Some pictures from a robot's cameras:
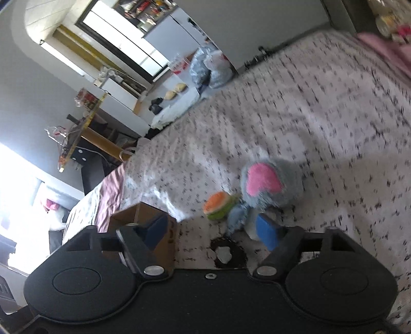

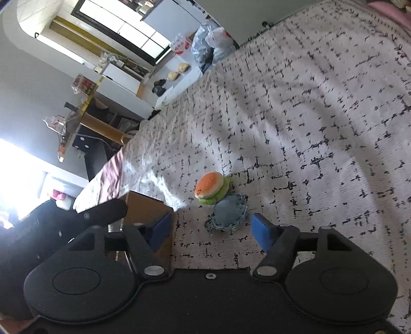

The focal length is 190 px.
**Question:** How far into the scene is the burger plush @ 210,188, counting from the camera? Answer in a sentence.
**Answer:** The camera is separated from the burger plush @ 210,188 by 26.3 centimetres.

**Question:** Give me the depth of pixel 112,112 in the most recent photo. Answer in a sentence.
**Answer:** Along the camera's viewing axis, pixel 112,112 in the most recent photo is 152.0 centimetres out.

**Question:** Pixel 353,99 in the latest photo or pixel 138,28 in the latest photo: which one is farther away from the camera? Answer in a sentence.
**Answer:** Of pixel 353,99 in the latest photo and pixel 138,28 in the latest photo, the one sitting further away is pixel 138,28 in the latest photo.

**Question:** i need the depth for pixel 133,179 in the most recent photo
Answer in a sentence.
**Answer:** The camera depth at pixel 133,179 in the most recent photo is 57.0 centimetres.

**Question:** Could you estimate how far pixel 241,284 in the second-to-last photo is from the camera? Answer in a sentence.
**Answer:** By my estimate, pixel 241,284 in the second-to-last photo is 5.1 centimetres from the camera.

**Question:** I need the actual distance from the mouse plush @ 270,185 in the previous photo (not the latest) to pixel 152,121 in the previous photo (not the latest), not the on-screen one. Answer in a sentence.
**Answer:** distance from the mouse plush @ 270,185 in the previous photo (not the latest) to pixel 152,121 in the previous photo (not the latest) is roughly 204.0 centimetres

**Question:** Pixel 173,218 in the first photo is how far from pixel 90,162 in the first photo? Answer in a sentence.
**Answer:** The 3D distance between pixel 90,162 in the first photo and pixel 173,218 in the first photo comes to 135.4 centimetres.

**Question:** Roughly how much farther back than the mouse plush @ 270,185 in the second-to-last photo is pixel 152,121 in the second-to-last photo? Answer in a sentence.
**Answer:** Measured from the camera, pixel 152,121 in the second-to-last photo sits behind the mouse plush @ 270,185 in the second-to-last photo by 181.9 centimetres.

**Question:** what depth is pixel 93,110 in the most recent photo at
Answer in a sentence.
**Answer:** The camera sees pixel 93,110 in the most recent photo at a depth of 132.7 centimetres.

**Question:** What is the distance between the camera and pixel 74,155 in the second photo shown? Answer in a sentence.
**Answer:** The range from the camera to pixel 74,155 in the second photo shown is 146.2 centimetres.

